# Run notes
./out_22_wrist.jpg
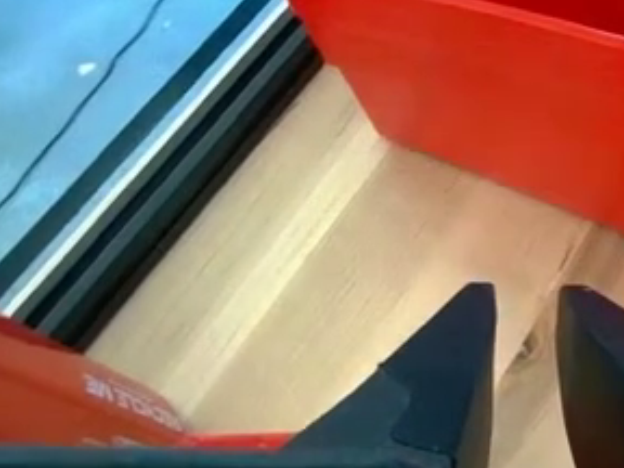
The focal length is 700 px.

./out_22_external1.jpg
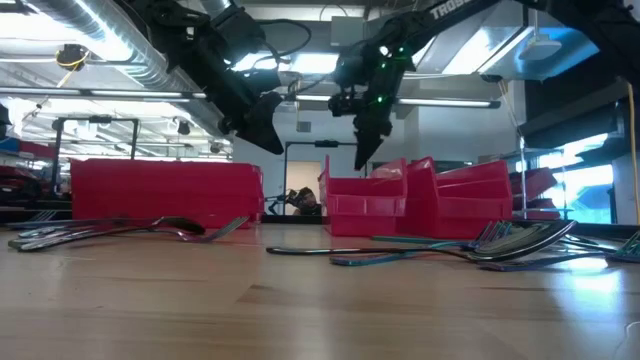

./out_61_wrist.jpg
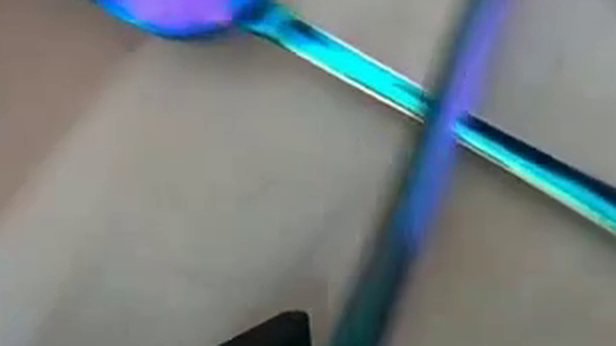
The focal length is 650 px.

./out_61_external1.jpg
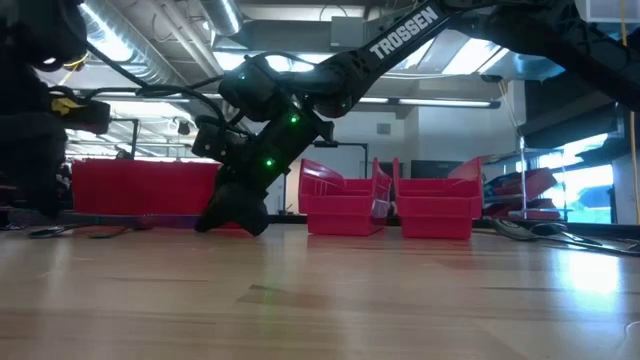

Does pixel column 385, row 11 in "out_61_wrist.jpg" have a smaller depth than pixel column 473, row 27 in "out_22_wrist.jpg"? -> yes
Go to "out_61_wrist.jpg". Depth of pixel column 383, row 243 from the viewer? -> roughly 124 mm
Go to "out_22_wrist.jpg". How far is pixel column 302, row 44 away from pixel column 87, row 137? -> roughly 1610 mm
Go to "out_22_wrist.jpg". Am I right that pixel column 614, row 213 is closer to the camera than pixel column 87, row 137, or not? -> yes
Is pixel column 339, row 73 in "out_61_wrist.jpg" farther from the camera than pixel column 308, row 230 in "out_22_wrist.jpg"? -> no
